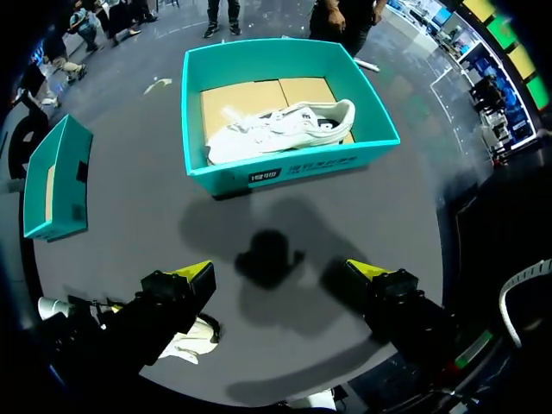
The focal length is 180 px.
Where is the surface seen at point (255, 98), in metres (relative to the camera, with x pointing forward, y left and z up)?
(0.403, 0.060, 0.247)

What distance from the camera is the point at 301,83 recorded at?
43.3cm

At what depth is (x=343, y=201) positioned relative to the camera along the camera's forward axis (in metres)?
0.391

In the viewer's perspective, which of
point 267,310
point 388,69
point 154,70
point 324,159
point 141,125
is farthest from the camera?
point 388,69

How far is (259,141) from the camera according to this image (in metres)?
0.302

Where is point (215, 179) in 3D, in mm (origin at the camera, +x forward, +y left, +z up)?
(258, 96, 28)

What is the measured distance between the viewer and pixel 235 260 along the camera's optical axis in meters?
0.335

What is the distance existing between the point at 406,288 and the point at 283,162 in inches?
8.87

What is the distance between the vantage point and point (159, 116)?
0.364 metres

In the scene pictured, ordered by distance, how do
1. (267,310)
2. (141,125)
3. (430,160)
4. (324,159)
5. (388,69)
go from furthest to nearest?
(388,69) > (430,160) > (141,125) > (267,310) > (324,159)

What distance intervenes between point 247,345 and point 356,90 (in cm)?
62.8

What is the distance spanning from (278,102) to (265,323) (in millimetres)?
511

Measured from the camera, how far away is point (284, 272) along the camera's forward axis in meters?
0.345

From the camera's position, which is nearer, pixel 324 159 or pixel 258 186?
pixel 324 159

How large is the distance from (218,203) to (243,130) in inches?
5.87

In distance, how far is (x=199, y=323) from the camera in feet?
0.861

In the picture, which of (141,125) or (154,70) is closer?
(141,125)

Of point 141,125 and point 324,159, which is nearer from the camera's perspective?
point 324,159

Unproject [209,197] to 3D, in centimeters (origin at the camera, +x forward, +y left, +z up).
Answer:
(35.0, 14.3, 0.2)

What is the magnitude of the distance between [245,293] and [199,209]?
0.632ft

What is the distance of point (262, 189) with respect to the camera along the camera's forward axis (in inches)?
14.53

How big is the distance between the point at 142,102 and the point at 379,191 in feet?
2.291

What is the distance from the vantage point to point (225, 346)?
291 millimetres
